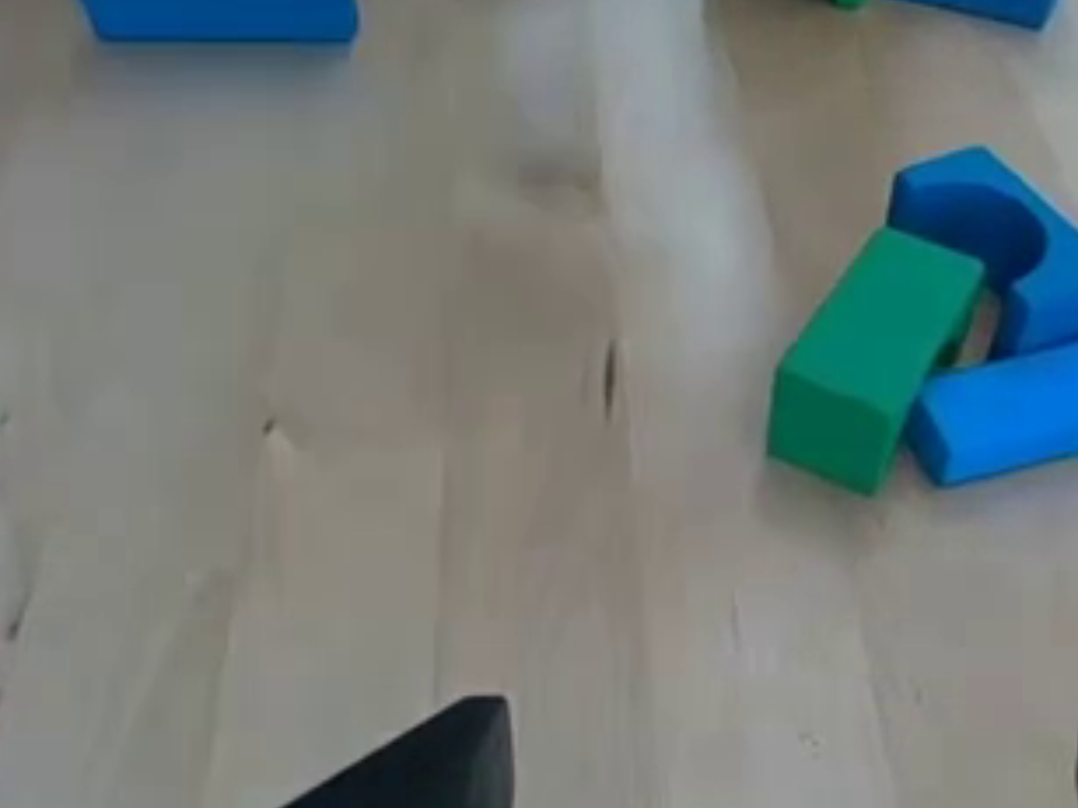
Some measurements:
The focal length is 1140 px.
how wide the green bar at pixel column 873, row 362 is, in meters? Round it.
0.03 m.
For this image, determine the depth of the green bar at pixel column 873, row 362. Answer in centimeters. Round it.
26 cm.
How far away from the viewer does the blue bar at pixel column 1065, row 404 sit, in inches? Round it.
11 in.
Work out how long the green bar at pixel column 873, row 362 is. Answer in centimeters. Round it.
7 cm.
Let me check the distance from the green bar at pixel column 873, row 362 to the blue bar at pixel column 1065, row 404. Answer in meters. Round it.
0.05 m.
